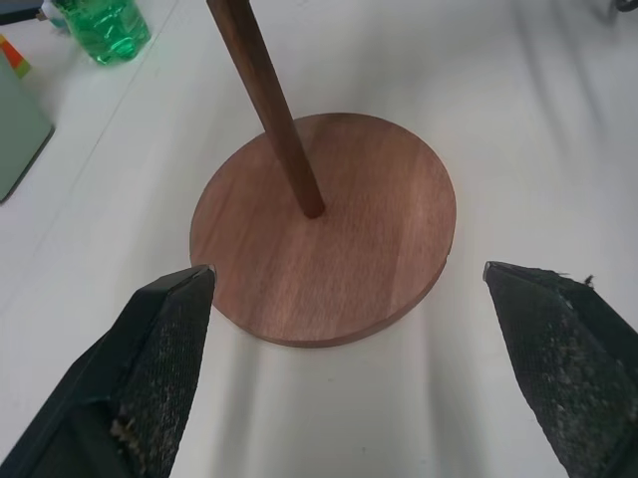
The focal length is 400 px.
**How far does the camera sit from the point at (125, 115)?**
About 317 millimeters

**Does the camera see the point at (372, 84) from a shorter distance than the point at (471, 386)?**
No

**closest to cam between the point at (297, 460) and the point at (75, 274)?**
The point at (297, 460)

